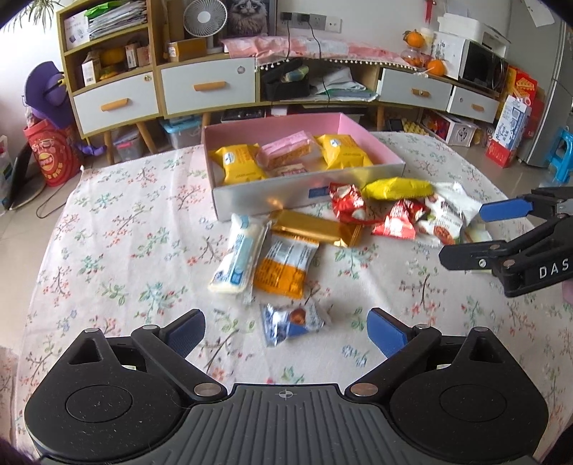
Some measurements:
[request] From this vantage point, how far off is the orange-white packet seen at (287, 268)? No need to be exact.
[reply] Around 10 in.
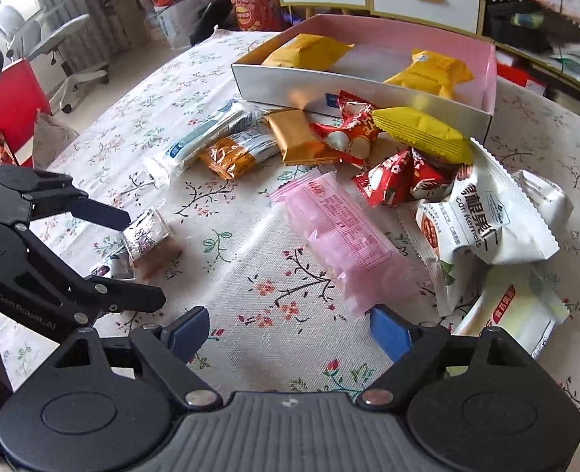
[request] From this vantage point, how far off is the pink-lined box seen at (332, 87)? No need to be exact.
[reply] Around 9 in.
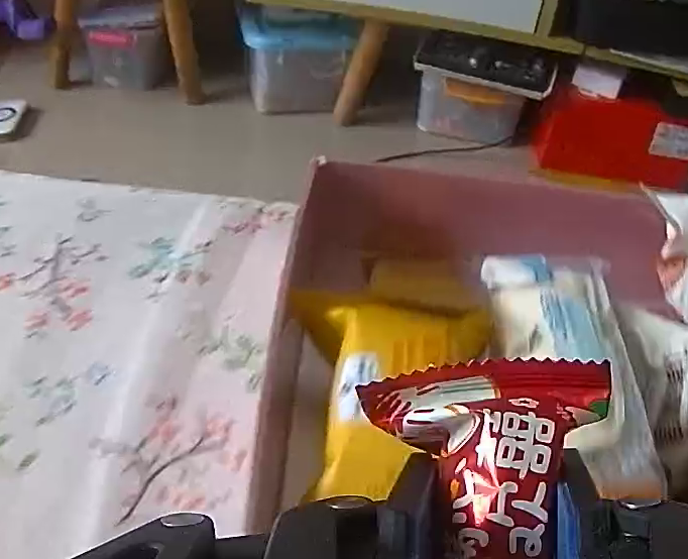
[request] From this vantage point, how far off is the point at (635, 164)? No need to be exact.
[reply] Around 40 in.
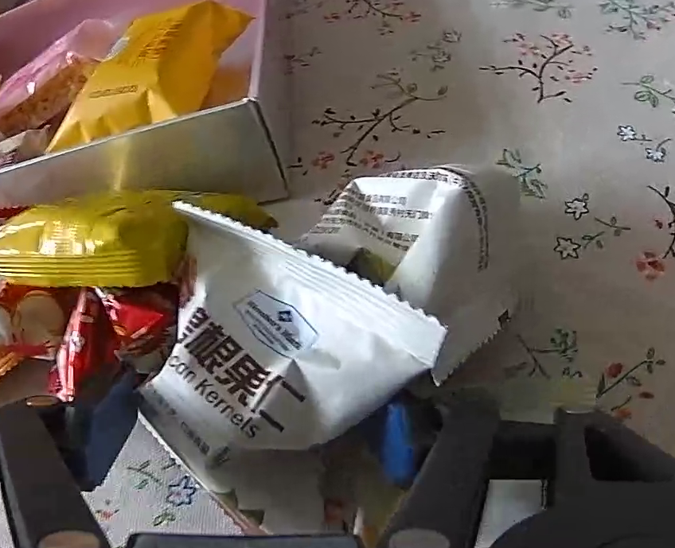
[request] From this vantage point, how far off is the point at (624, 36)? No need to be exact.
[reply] Around 10 in.
